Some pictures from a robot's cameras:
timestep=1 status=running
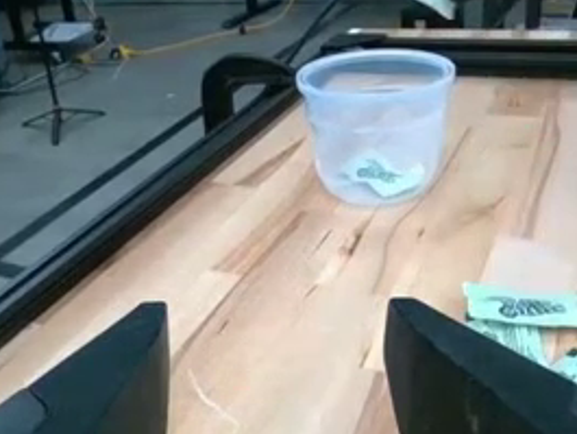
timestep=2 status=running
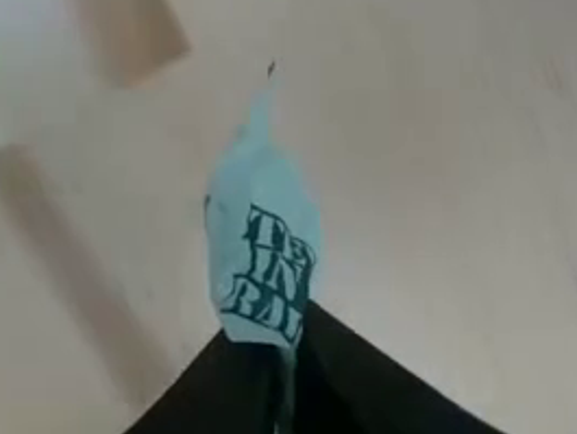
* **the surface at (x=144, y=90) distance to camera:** 11.2 cm
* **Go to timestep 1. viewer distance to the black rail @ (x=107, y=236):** 45.9 cm
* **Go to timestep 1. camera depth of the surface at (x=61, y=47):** 383.9 cm
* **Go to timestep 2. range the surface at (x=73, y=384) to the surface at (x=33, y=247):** 2.8 cm
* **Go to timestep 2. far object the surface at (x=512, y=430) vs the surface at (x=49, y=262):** the surface at (x=512, y=430)
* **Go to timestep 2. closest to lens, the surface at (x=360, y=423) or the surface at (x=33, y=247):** the surface at (x=360, y=423)
